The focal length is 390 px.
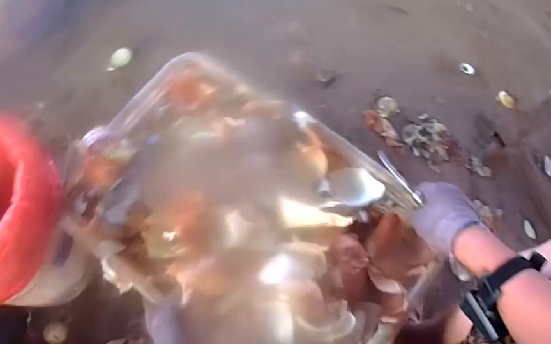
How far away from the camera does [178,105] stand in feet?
1.91

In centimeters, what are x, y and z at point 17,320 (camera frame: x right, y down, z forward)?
(-53.4, 28.3, 64.1)

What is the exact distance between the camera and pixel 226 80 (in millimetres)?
623

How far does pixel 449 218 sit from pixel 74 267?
0.63 metres

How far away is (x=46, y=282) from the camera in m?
0.58

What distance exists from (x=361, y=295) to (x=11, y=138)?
547 mm

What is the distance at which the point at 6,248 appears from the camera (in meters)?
0.42

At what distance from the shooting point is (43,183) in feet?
1.63

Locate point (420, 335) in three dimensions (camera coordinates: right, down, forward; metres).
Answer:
(0.232, 0.242, 0.544)

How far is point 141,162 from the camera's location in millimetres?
531

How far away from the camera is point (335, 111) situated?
35.86 inches

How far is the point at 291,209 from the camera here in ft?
1.59

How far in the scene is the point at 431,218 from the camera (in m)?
0.45

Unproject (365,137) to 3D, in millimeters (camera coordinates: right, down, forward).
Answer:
(202, -82, 875)
